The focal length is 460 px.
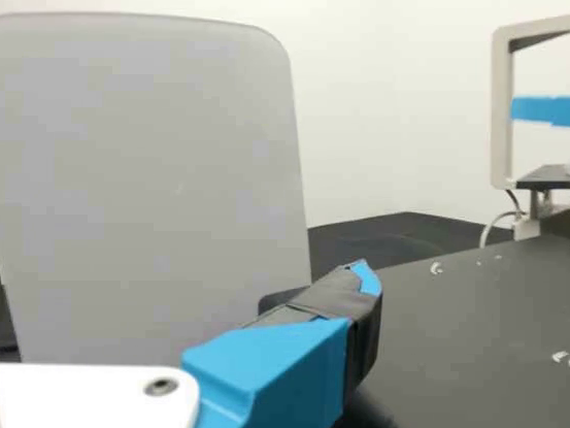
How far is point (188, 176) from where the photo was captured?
0.405m

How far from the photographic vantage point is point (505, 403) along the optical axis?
0.222 m

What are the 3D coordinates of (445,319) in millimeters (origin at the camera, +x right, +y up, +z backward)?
(115, -75, -327)

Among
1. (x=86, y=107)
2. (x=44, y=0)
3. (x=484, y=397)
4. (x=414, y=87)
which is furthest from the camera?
(x=414, y=87)

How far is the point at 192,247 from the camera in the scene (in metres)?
0.413

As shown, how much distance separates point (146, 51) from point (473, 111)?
933mm

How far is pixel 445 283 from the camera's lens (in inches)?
15.55

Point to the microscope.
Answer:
[565,110]

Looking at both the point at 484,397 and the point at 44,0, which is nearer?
the point at 484,397

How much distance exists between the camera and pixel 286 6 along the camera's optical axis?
3.800ft

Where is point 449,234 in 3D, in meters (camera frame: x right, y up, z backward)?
(0.377, -0.047, -1.043)

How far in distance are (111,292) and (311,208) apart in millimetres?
895

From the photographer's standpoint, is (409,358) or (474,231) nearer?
(409,358)

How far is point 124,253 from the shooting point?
0.389 m

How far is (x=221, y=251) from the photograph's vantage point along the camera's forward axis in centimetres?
42.6

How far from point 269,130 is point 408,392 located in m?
0.273

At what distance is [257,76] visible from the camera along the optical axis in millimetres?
425

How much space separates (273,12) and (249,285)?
0.899 m
